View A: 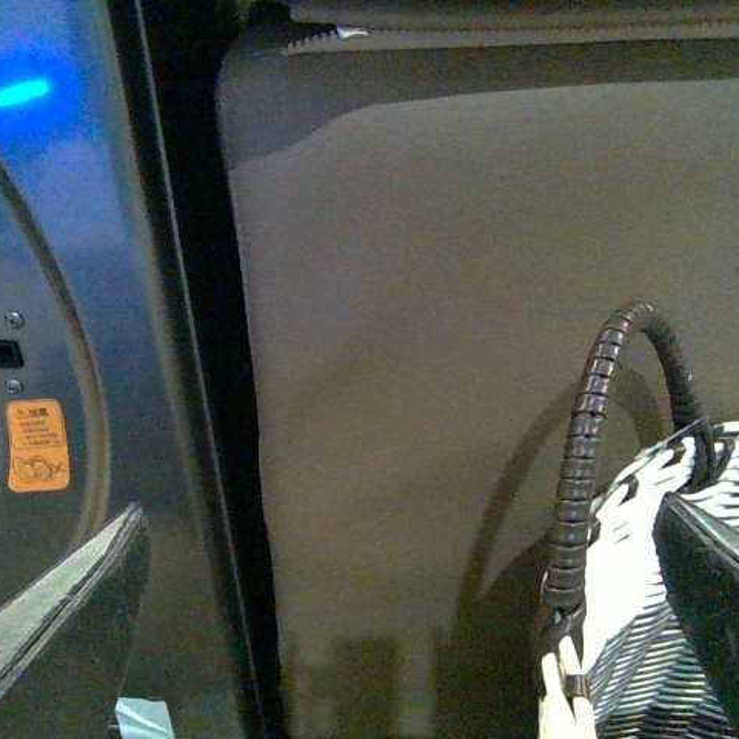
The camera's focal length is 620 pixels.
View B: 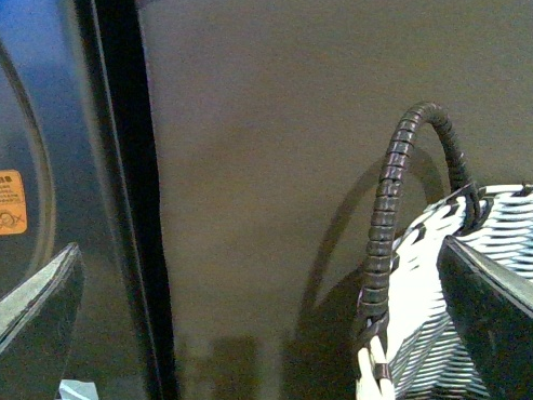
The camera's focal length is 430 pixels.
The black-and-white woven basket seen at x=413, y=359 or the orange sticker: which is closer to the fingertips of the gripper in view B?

The orange sticker

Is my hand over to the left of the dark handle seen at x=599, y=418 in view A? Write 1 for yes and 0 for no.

1

